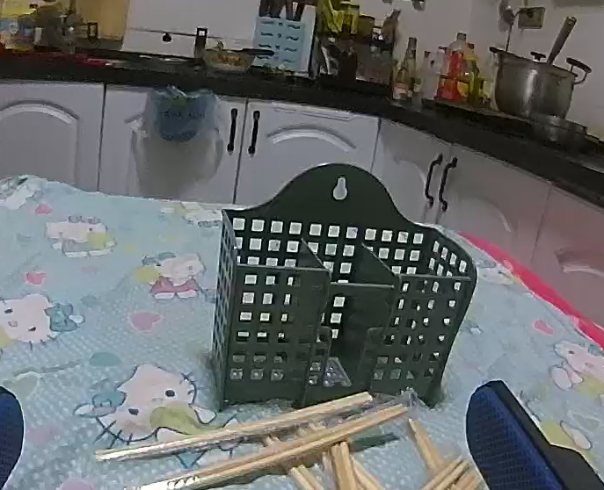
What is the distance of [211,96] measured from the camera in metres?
1.465

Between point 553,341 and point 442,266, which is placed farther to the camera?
point 553,341

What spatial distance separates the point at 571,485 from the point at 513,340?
0.492 metres

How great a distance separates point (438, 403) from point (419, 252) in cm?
12.4

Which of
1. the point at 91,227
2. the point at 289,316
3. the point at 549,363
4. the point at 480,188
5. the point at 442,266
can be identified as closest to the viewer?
the point at 289,316

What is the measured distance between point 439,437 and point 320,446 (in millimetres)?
101

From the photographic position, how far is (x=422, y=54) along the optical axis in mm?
2049

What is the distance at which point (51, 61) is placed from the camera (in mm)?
1351

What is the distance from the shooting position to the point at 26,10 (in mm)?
1670

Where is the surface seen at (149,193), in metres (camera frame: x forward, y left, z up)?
(1.545, 0.444, 0.153)

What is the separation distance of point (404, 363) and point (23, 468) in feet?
0.884

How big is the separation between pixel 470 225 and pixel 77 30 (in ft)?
4.967

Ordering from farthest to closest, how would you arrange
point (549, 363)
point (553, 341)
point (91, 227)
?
point (91, 227) > point (553, 341) > point (549, 363)

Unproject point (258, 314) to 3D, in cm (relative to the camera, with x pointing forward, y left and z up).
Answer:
(34.4, 2.8, -4.5)

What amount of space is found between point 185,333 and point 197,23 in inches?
69.14

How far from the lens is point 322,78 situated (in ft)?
6.401

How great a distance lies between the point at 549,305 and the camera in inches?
24.76

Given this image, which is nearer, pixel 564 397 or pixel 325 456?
pixel 325 456

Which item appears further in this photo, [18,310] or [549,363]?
[549,363]

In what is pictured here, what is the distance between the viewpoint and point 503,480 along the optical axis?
0.312 ft

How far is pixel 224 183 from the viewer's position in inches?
62.27

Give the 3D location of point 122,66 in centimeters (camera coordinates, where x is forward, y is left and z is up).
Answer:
(144.7, 50.8, 52.2)

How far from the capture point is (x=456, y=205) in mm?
1187
